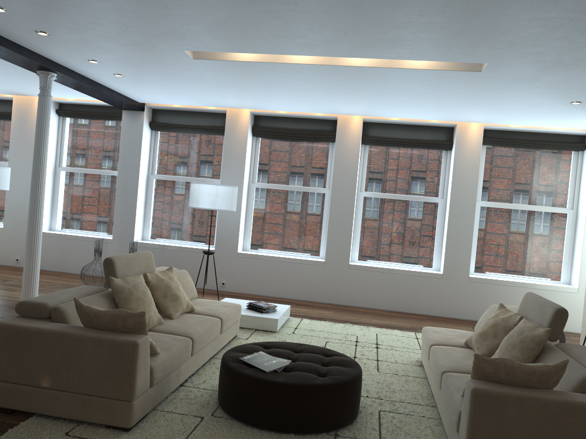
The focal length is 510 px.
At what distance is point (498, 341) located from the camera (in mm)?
4132

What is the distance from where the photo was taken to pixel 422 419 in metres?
3.72

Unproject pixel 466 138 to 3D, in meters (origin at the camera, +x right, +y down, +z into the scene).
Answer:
(2.67, -1.25, 7.79)

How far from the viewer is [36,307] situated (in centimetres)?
341

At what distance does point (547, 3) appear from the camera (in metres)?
3.38

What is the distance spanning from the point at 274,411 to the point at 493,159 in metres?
6.25

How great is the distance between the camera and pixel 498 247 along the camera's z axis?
26.4 feet

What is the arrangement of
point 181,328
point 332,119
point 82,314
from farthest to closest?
1. point 332,119
2. point 181,328
3. point 82,314

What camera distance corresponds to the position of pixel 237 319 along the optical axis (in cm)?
543

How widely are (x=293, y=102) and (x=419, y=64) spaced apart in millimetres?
2513

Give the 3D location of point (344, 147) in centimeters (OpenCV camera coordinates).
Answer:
(82, -114, 808)

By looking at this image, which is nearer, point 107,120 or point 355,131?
point 355,131

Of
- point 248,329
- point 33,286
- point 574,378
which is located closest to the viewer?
point 574,378

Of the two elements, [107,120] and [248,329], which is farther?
[107,120]

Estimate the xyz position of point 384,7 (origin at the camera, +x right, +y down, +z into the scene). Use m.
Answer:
(0.67, -1.54, 3.69)

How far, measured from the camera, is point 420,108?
6961 mm

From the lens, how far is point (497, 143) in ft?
26.1

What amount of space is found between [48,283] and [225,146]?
11.4ft

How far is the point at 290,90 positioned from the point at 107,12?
273 centimetres

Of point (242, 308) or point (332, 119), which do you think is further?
point (332, 119)

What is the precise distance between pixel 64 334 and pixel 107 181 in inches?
251

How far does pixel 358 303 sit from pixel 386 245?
1063 millimetres

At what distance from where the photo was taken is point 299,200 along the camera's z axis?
854 cm
